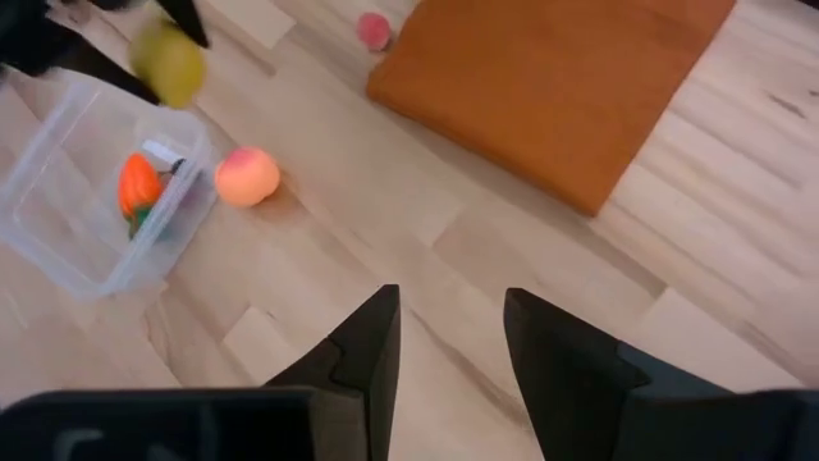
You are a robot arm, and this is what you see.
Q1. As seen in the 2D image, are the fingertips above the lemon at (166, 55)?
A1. no

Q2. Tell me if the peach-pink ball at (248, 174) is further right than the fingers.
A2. no

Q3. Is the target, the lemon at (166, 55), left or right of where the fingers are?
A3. left

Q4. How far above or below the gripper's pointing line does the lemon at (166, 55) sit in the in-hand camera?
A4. 0.070m up

